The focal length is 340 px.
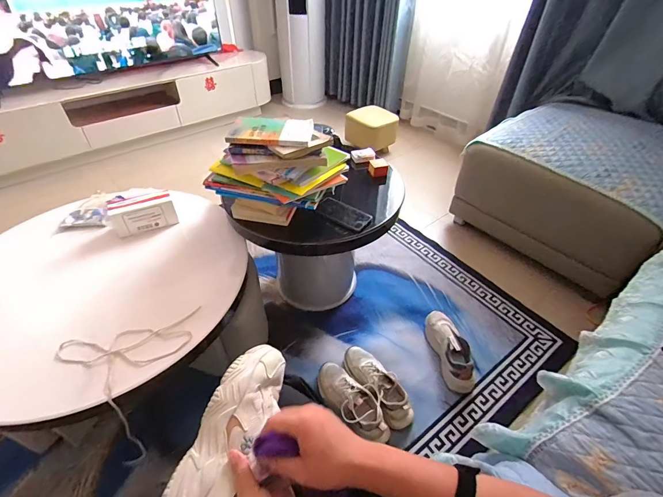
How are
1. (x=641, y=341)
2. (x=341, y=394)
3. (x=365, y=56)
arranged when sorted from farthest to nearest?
(x=365, y=56), (x=341, y=394), (x=641, y=341)

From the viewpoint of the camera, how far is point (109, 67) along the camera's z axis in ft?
6.828

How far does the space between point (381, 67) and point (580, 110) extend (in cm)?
136.6

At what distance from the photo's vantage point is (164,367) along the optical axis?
755mm

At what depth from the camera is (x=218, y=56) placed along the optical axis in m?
2.422

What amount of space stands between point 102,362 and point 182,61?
2.246 m

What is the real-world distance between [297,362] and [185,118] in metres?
1.943

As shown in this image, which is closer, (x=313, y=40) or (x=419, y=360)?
(x=419, y=360)

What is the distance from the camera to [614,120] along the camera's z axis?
4.455 ft

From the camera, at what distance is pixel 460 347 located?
116.1cm

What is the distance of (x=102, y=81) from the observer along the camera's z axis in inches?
82.84

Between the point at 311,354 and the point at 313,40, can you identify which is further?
the point at 313,40

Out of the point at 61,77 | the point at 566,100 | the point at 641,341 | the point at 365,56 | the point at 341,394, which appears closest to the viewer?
the point at 641,341

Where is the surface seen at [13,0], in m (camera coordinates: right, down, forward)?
(-1.551, -1.209, 1.680)

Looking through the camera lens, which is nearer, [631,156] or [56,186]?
[631,156]

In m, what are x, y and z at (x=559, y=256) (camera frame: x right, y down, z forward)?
(0.927, 0.032, 1.399)

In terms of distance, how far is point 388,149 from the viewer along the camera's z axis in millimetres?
2316

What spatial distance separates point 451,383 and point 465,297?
424mm

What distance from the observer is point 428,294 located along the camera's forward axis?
4.760ft

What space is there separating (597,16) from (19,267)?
2014 millimetres

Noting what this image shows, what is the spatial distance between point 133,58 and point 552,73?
2.323 m

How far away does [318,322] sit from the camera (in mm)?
1417

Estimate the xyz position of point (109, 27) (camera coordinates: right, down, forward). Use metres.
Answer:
(-1.263, -1.260, 1.961)
